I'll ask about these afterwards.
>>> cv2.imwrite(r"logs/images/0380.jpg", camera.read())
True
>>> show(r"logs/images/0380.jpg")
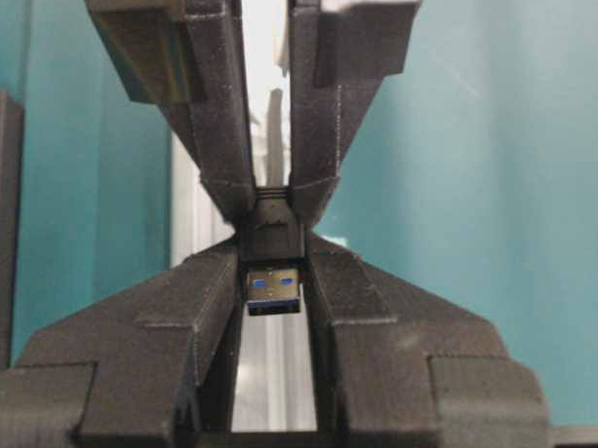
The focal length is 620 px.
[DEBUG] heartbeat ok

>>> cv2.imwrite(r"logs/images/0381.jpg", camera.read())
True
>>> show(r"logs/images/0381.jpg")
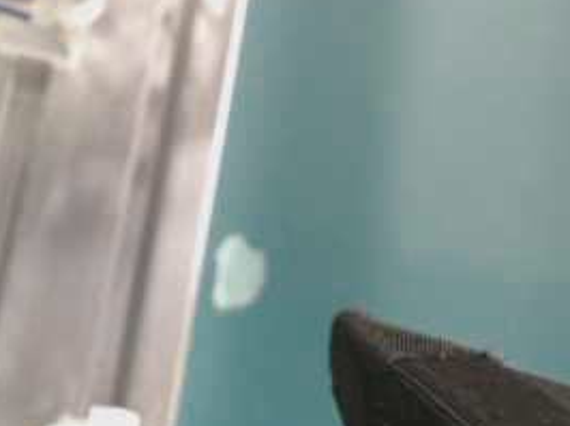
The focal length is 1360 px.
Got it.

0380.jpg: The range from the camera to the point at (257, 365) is 0.255 m.
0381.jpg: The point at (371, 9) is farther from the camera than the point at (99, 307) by 0.067 m.
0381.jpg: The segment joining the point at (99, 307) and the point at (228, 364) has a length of 0.039 m.
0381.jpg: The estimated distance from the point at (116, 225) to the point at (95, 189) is 0.010 m.
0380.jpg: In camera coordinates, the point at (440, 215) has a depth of 0.288 m.
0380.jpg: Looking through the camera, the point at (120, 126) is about 0.312 m away.
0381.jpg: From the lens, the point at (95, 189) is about 0.302 m away.
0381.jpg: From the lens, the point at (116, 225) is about 0.300 m away.
